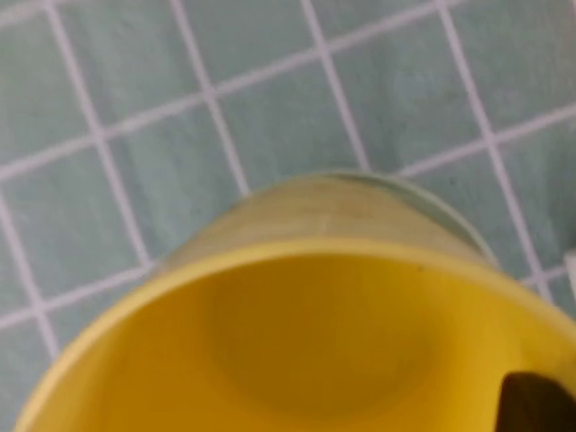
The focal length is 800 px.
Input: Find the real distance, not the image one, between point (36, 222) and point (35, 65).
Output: Between point (36, 222) and point (35, 65), the distance is 2.1 in.
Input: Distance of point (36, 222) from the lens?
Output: Point (36, 222) appears at a camera distance of 10.7 in.
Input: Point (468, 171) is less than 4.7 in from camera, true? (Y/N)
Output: N
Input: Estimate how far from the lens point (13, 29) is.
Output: From the viewpoint of this photo, point (13, 29) is 10.5 in away.
